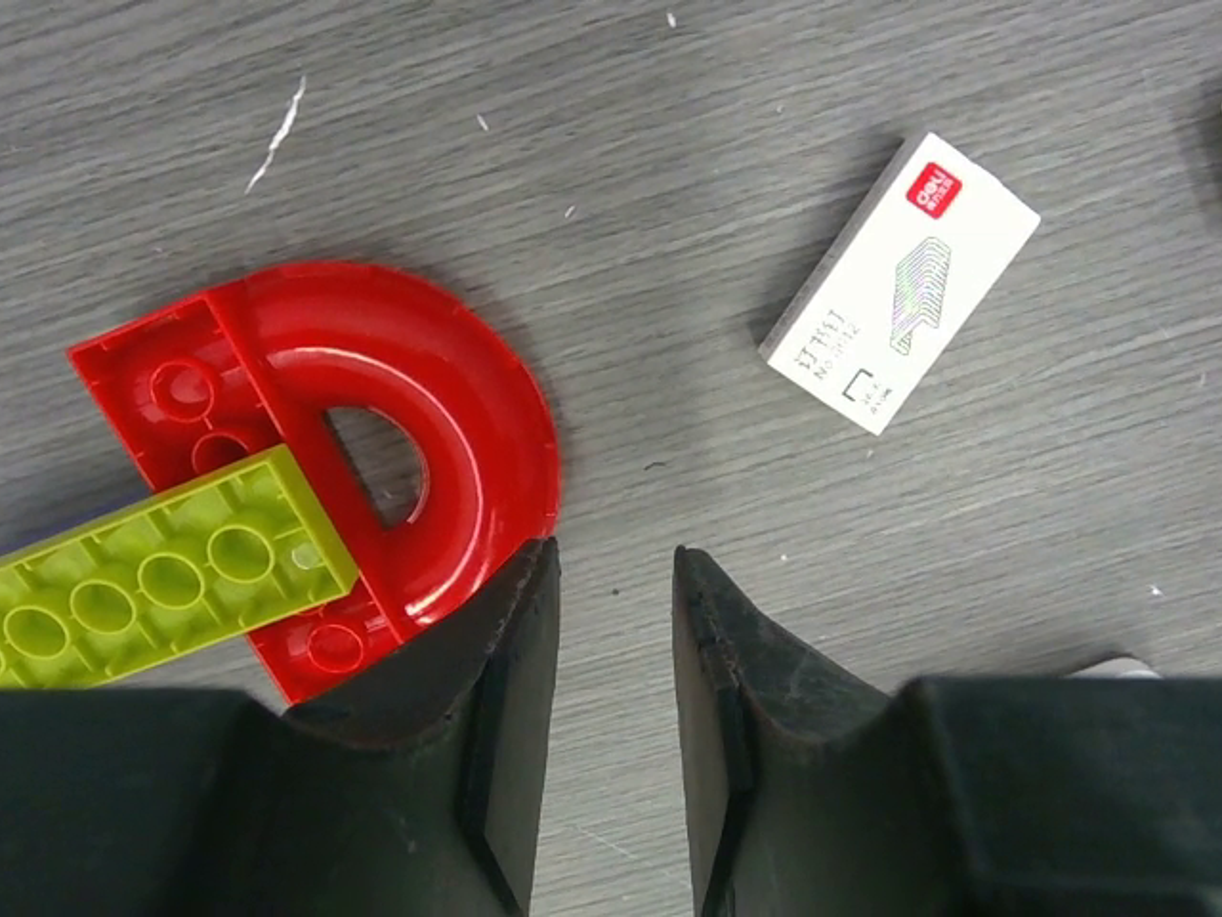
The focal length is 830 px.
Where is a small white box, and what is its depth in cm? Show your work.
Location: (938, 230)
Edge pixels: (814, 394), (982, 169)
Size in pixels = √((982 - 814)² + (394 - 169)²) = 281 px
True size ≈ 5.3 cm
Distance from the camera = focal length × true size / size in pixels = 830 × 5.3 / 281 = 15.7 cm
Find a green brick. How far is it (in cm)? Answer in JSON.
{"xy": [212, 558], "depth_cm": 16.1}
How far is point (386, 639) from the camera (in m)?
0.184
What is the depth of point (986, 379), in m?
0.189
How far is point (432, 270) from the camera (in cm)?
17.6
